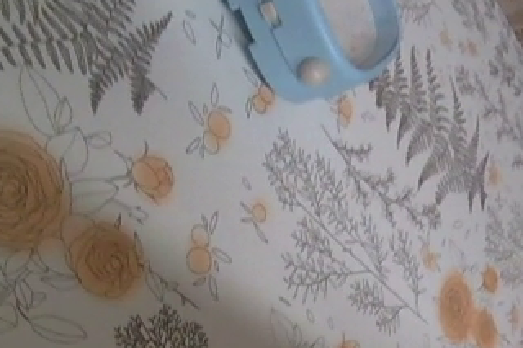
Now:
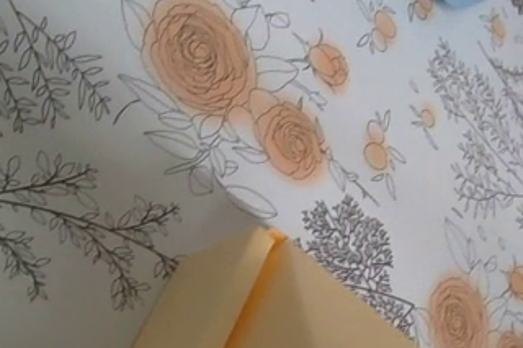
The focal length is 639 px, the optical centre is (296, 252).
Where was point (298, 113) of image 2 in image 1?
[115, 232]
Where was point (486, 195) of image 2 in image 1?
[318, 278]
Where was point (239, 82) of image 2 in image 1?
[51, 211]
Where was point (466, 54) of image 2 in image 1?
[307, 141]
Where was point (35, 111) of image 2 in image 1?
out of view
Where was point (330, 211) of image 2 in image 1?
[146, 323]
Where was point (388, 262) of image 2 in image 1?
out of view
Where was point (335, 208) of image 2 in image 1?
[151, 319]
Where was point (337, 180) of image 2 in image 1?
[155, 291]
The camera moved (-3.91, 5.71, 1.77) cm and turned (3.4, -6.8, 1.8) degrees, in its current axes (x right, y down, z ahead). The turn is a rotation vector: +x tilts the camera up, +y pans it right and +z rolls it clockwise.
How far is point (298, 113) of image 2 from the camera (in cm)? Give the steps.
Same point in image 1: (115, 232)
Lens distortion: small
Corrected for the turn = (115, 232) rotated by (-3.4, 6.8, -1.8) degrees = (195, 274)
Disparity in y = 274 − 113 = 161 px
Pixels from centre = 274 − 252 = 22 px
Depth = (focal length × move down − pixels from centre × move ahead) / disparity = (639 × 5.71 − 22 × 1.77) / 161 = (3648.69 − 38.94) / 161 = 3609.75 / 161 = 22.4 cm
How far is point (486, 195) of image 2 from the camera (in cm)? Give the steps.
Same point in image 1: (318, 278)
Lens distortion: small
Corrected for the turn = (318, 278) rotated by (-3.4, 6.8, -1.8) degrees = (396, 315)
Disparity in y = 315 − 195 = 120 px
Pixels from centre = 315 − 252 = 63 px
Depth = (focal length × move down − pixels from centre × move ahead) / disparity = (639 × 5.71 − 63 × 1.77) / 120 = (3648.69 − 111.51) / 120 = 3537.18 / 120 = 29.5 cm
